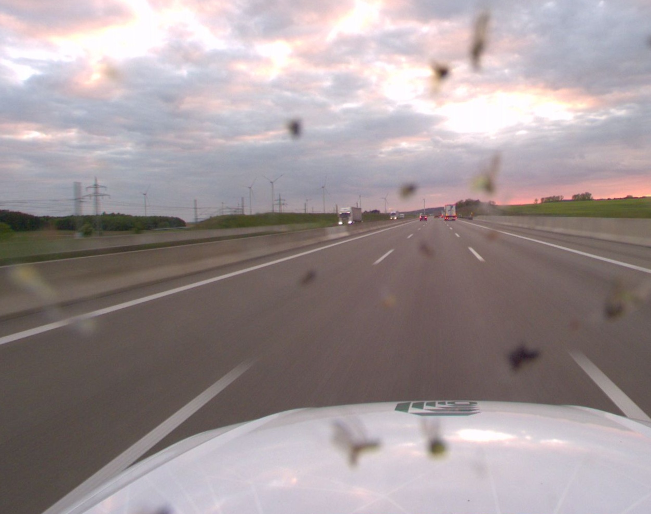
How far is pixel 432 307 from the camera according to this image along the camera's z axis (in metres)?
8.24

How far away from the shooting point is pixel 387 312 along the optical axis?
26.6ft

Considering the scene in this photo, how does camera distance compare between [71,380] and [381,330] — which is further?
[381,330]

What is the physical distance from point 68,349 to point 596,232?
26.2m

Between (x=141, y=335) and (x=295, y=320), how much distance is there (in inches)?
79.2

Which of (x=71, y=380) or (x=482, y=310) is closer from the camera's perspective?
(x=71, y=380)

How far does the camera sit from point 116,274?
12.2 metres

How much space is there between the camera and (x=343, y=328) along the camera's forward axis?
7.21 meters

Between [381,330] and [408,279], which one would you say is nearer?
[381,330]

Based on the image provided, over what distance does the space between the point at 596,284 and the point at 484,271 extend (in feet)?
12.0

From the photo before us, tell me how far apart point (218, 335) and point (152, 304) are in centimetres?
362

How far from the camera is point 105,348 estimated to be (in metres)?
7.05

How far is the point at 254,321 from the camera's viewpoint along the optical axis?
810cm

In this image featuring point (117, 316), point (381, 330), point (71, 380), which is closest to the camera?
point (71, 380)

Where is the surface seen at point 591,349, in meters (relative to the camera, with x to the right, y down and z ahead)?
(2.96, 1.04, 5.23)

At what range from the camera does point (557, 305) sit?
25.7ft

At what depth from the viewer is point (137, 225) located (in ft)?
247

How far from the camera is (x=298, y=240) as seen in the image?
85.8 feet

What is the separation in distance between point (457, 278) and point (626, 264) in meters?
5.47

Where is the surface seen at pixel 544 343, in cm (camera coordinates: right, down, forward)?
(258, 101, 563)

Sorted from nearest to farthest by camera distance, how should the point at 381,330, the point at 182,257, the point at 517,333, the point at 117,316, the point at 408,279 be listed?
the point at 517,333 → the point at 381,330 → the point at 117,316 → the point at 408,279 → the point at 182,257

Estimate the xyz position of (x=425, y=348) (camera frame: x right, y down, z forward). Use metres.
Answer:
(1.21, 1.04, 5.86)

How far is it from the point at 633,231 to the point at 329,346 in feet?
66.3
